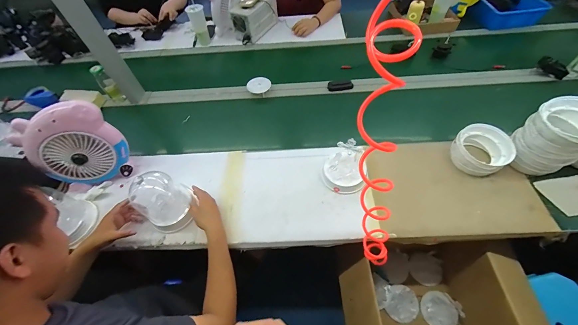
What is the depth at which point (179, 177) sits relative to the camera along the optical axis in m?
0.87

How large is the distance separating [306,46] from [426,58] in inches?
23.95

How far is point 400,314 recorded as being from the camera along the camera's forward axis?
955 millimetres

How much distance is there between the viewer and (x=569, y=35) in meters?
1.23

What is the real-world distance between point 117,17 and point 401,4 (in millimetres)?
1580

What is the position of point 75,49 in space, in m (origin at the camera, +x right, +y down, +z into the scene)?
(-1.104, -0.584, 1.296)

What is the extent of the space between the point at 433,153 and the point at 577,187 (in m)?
0.43

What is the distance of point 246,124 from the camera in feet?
3.69

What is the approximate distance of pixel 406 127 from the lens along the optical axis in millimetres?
1284

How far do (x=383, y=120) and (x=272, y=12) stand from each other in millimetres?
791

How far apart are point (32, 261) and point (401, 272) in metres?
1.11

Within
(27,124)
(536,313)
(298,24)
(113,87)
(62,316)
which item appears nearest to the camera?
(62,316)

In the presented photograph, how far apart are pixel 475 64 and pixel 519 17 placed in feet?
0.87

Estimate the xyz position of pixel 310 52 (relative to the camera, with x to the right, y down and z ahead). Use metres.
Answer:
(0.119, -0.622, 1.417)

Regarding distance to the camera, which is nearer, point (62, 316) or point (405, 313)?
point (62, 316)

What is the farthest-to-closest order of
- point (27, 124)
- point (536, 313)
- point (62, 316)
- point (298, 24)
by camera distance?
point (298, 24), point (536, 313), point (27, 124), point (62, 316)

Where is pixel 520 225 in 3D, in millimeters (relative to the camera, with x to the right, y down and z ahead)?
(672, 184, 726)

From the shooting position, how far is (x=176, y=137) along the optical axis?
1052 millimetres

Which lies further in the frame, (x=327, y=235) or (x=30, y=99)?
(x=30, y=99)

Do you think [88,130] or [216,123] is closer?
[88,130]

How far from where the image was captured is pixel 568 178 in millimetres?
819

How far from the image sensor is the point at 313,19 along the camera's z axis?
1329 mm

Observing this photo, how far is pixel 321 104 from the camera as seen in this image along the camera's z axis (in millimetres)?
1054
